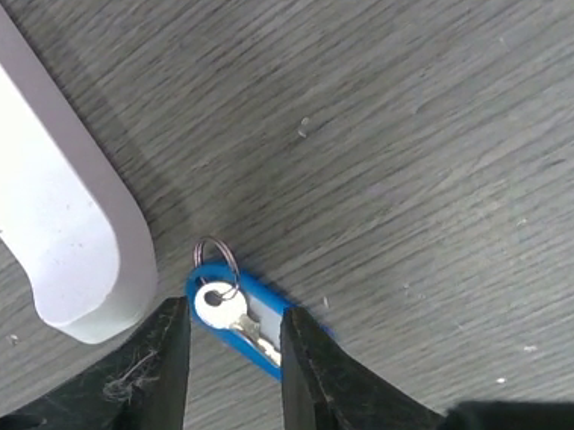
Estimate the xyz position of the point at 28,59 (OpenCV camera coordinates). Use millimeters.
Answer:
(-64, -38, 143)

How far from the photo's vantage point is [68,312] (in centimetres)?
13.9

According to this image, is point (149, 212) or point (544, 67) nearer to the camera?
point (544, 67)

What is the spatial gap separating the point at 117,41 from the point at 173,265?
6.1 centimetres

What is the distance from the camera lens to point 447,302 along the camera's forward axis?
155 millimetres

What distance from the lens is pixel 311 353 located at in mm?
106

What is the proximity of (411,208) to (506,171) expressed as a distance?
0.023 m

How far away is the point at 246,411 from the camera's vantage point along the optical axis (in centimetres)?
17.8

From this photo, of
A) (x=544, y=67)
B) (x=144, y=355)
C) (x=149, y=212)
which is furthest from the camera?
(x=149, y=212)

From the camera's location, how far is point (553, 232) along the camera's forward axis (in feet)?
0.474

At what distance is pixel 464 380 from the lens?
6.37 inches

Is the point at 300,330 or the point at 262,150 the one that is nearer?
the point at 300,330

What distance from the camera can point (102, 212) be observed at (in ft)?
0.461

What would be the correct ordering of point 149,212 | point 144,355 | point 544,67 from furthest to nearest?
1. point 149,212
2. point 544,67
3. point 144,355

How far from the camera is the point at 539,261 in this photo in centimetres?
14.7

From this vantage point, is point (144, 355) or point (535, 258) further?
point (535, 258)

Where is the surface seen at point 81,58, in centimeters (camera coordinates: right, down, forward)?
(-5.2, -4.0, 14.8)

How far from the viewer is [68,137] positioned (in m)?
0.143

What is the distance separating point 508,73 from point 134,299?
3.89 inches

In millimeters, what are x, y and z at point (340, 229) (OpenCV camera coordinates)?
(13, 4, 153)

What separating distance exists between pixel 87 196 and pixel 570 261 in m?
0.117

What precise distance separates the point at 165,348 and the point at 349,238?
6.3 cm

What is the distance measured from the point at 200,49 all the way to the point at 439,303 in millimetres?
88
